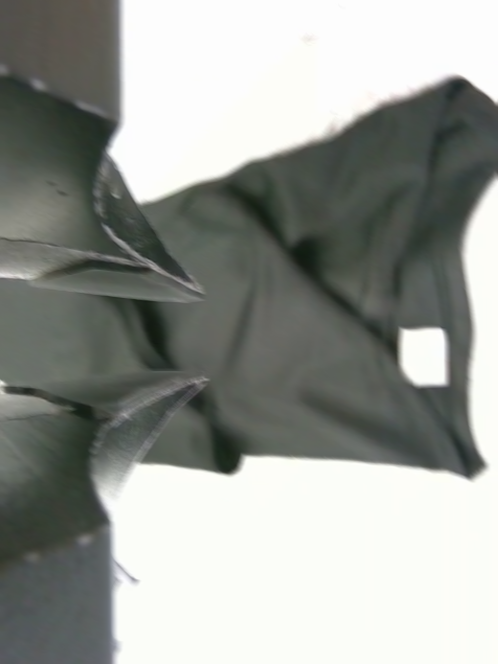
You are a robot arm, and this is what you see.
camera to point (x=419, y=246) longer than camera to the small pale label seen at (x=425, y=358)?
No.
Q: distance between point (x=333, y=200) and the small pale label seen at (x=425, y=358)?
About 10.7 centimeters.
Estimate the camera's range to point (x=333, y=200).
About 19.4 centimeters.
